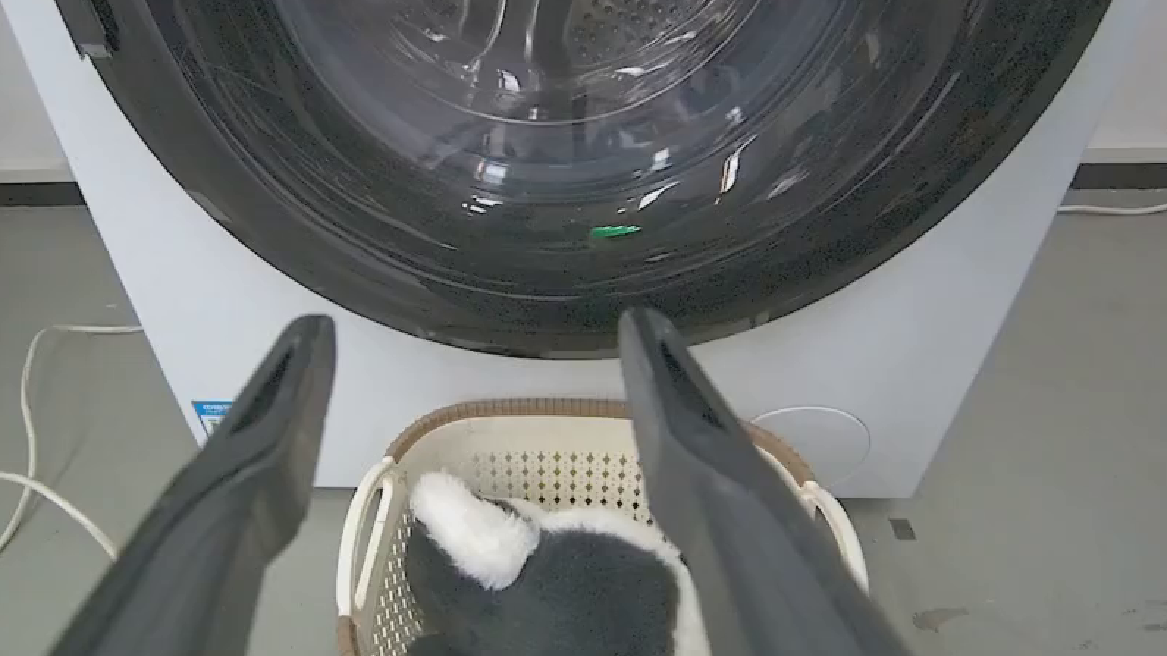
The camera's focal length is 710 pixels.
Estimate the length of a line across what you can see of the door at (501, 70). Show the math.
Actual size ≈ 47.6 cm
Opposite edges: (97, 70), (1070, 70)
Size in the image = 1070 - 97 = 973 px
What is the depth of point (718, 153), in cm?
41.0
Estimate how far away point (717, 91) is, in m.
0.41
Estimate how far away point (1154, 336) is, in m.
0.76
